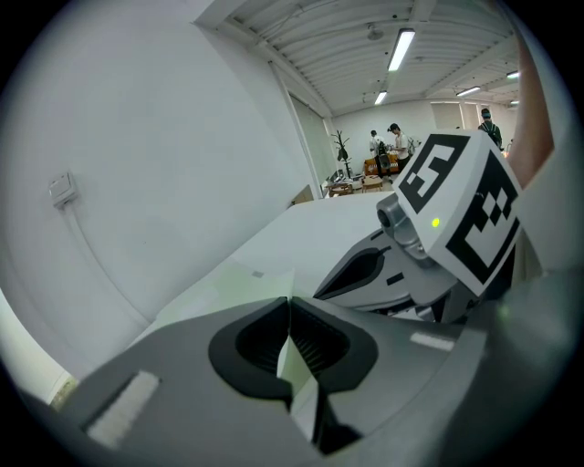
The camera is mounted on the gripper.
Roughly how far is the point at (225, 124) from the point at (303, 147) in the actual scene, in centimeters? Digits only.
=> 114.1
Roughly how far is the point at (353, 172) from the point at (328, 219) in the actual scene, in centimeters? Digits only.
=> 479.2
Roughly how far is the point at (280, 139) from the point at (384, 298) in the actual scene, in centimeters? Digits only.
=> 133.6
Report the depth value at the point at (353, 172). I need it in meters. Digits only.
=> 4.325
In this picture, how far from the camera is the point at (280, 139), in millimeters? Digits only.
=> 1090
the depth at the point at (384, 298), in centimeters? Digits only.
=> 7.5
